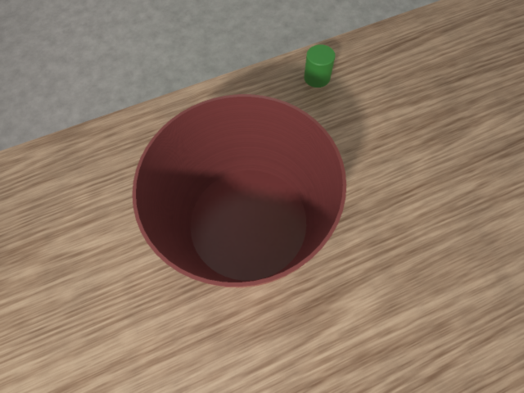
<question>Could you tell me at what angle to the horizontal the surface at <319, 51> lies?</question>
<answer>Roughly 0 degrees</answer>
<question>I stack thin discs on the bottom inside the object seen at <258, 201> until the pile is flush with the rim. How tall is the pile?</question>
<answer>Roughly 5.4 in</answer>
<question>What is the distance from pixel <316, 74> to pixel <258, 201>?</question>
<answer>Roughly 9.3 in</answer>
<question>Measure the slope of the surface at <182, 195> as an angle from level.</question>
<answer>Roughly 78 degrees</answer>
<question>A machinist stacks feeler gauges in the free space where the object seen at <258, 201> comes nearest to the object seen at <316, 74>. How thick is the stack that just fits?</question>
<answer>Roughly 6.7 in</answer>
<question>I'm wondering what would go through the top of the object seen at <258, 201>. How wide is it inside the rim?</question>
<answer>Roughly 8.4 in</answer>
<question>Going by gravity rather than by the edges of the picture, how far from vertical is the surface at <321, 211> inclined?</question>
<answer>Roughly 11 degrees</answer>
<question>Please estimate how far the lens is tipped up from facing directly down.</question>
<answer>Roughly 24 degrees</answer>
